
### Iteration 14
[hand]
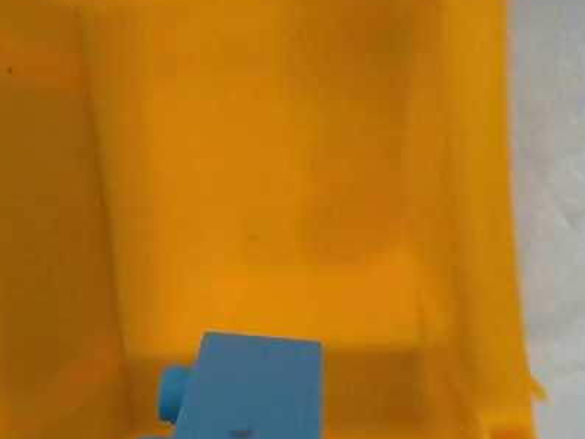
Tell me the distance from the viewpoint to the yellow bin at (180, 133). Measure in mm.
~183 mm

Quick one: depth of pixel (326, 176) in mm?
~180 mm

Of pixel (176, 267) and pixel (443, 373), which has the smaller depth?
pixel (443, 373)


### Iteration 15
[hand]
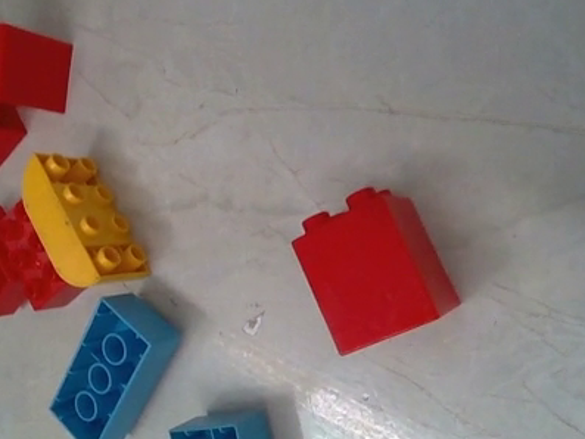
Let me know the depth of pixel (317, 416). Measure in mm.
~211 mm

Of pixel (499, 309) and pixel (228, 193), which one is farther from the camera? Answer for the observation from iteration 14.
pixel (228, 193)

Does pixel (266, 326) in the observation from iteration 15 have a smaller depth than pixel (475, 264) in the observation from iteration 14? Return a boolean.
false

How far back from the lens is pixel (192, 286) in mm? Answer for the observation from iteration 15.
~236 mm

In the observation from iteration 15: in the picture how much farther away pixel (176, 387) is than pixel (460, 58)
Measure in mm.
~48 mm

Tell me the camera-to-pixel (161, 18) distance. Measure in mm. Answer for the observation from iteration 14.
~180 mm

